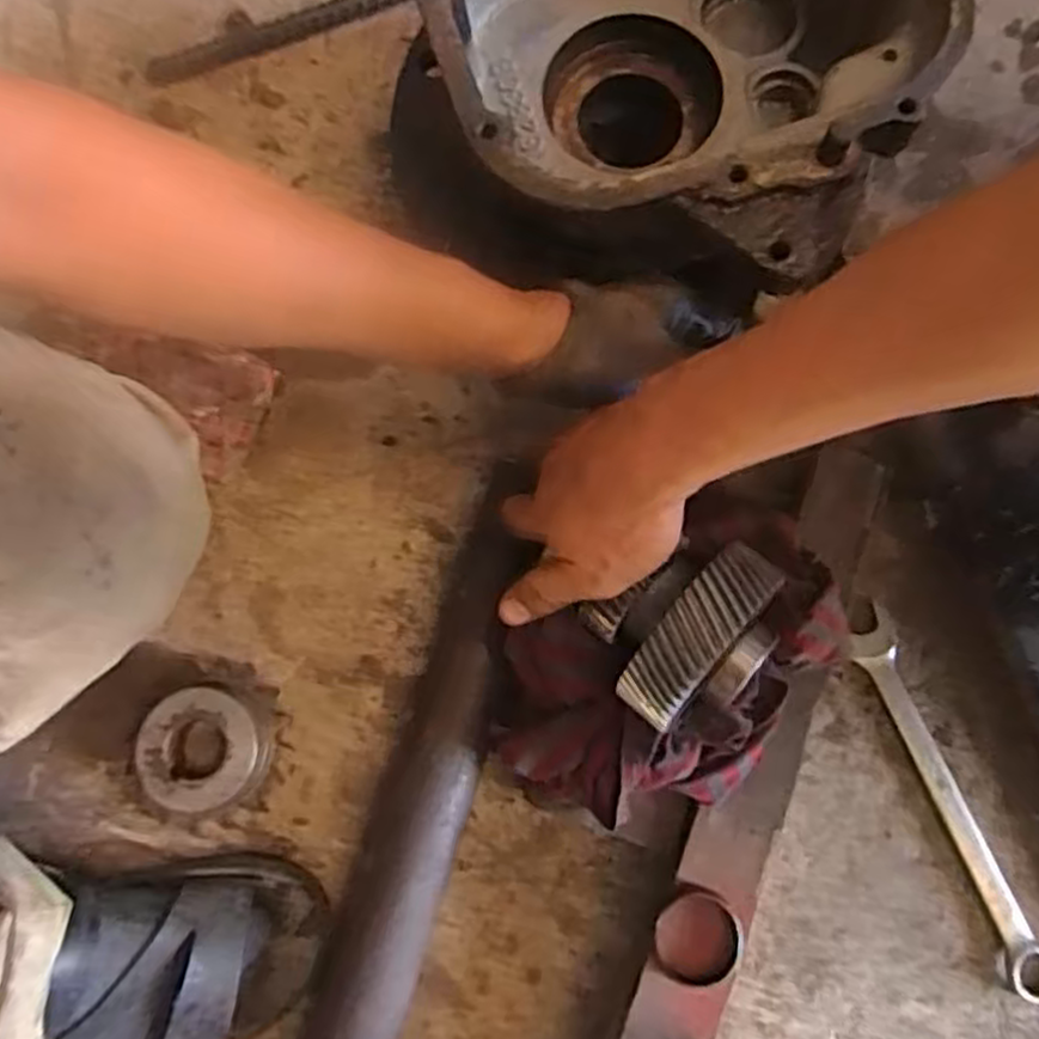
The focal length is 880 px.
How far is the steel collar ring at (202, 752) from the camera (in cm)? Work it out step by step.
Opposite edges: (131, 752), (272, 752)
Physical size: about 8.7 cm
Size in the image = 272 - 131 = 141 px
Depth = focal length * physical size / size in the image = 880 * 8.7 / 141 = 54.3 cm
